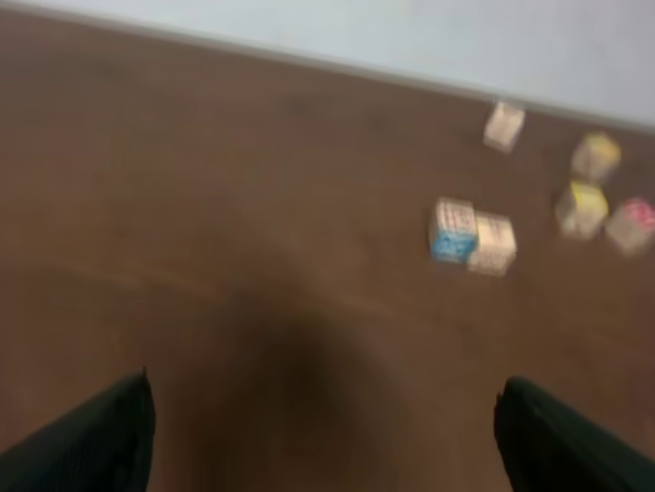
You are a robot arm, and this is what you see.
> How far to the side of the end effector does the block at [582, 210] lie? A rough figure will do.
23 cm to the right
> How far ahead of the fingertips, along the approach axis, is the block at [582, 210]? A rough figure will do.
31 cm
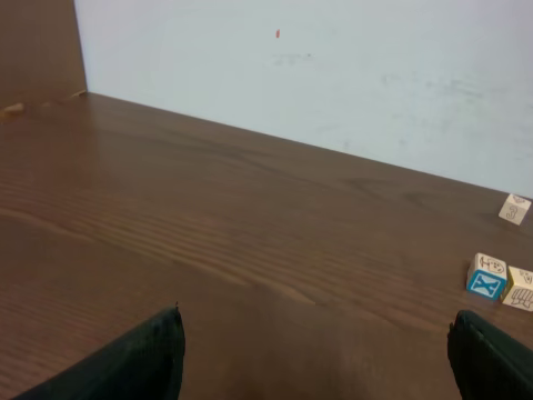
> How far to the side of the end effector does the blue-lettered block at [486, 271] lie? A rough figure will do.
17 cm to the right
> How far ahead of the fingertips, along the approach axis, is the blue-lettered block at [486, 271]? A rough figure will do.
22 cm
